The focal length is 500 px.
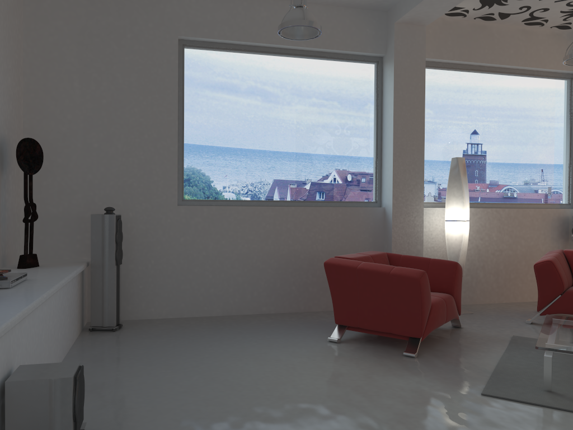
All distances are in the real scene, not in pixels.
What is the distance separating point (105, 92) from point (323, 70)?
8.00 ft

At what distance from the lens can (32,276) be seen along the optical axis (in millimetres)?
3779

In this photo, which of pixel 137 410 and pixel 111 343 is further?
pixel 111 343

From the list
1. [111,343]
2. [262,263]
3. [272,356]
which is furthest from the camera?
[262,263]

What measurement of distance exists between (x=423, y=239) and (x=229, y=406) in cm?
352

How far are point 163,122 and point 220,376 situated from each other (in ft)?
9.41

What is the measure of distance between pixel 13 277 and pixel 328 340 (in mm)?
2562

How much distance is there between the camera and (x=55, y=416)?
2355 millimetres

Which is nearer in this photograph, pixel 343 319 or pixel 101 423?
pixel 101 423

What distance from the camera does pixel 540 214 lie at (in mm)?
6413

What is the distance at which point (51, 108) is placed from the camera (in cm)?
498

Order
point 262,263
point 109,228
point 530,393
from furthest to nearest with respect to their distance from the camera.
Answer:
point 262,263, point 109,228, point 530,393

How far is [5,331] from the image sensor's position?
226cm

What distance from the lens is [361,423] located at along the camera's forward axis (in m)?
2.76

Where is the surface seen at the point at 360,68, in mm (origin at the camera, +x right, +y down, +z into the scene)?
(877, -1750, 5911)

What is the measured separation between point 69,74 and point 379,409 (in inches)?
169

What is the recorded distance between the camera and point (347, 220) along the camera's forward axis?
5.77m

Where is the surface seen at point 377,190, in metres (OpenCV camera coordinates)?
(1.09, -0.30, 5.96)

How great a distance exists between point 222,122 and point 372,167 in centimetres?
186

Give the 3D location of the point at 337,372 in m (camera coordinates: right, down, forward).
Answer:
(0.37, 1.14, 3.61)

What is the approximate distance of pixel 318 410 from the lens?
115 inches

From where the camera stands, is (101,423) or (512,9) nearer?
(101,423)

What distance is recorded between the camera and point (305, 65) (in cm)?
575
